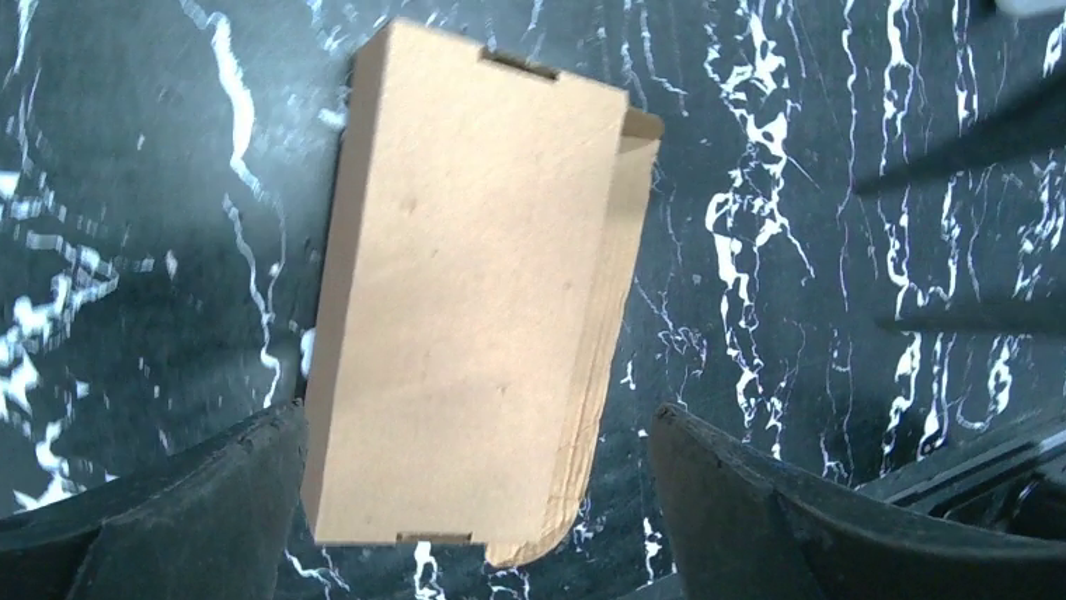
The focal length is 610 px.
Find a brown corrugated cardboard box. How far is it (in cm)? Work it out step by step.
Position in the image: (498, 154)
Edge pixels: (439, 540), (513, 59)
Apparent size = √((513 - 439)² + (540 - 59)²) = 487 px
Actual size ≈ 17.7 cm
Distance from the camera = focal length × actual size / apparent size = 610 × 17.7 / 487 = 22.2 cm
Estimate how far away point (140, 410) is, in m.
0.23
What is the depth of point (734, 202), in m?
0.32
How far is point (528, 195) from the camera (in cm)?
21.8
